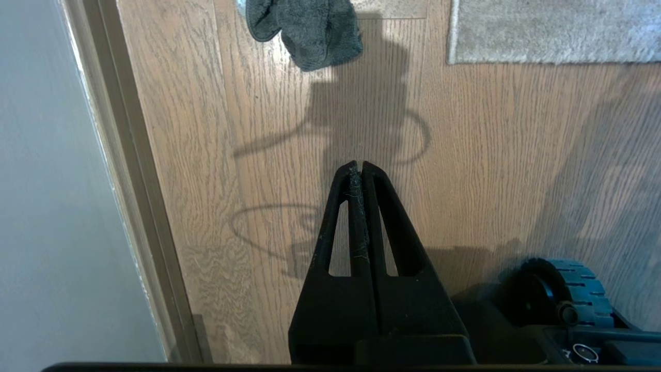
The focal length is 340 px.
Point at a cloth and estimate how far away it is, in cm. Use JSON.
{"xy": [309, 31], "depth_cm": 34.5}
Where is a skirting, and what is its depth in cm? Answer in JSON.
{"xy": [134, 181], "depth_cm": 43.5}
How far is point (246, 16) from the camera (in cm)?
36.0
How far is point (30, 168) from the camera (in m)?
0.304
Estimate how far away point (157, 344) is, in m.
0.511
